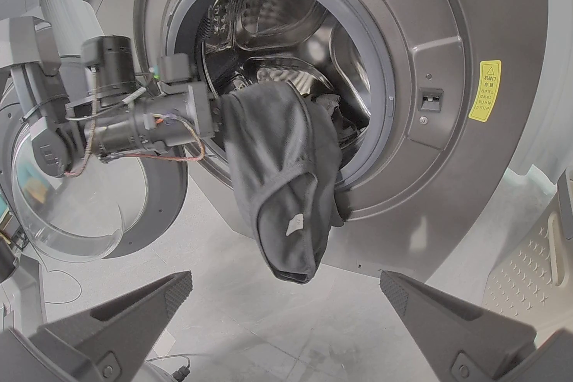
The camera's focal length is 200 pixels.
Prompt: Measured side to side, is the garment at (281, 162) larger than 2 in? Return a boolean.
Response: True

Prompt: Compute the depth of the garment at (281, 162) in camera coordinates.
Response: Around 22.3 cm.

